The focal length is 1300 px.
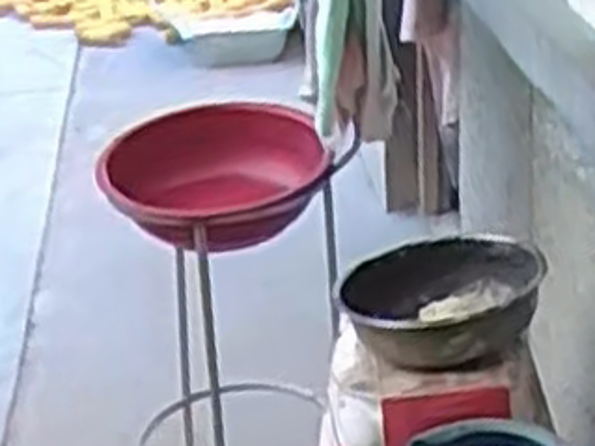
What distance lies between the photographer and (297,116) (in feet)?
6.67

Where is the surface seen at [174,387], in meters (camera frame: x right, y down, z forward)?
(-0.205, 0.277, 2.222)

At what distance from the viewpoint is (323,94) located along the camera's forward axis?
6.047 ft

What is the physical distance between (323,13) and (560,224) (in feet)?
1.43

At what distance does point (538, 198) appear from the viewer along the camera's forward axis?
177.4 cm

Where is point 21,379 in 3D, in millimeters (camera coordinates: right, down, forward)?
(-551, 316, 2682)

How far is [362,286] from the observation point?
146.9 cm

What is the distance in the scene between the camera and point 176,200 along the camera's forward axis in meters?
1.96

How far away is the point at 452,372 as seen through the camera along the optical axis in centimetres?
134.5

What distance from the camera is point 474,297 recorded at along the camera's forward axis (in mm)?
1441

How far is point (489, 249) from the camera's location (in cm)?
145.8

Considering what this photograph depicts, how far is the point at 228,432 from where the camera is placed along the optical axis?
2261mm

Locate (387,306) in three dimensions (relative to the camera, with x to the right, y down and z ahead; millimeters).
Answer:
(100, 93, 1438)
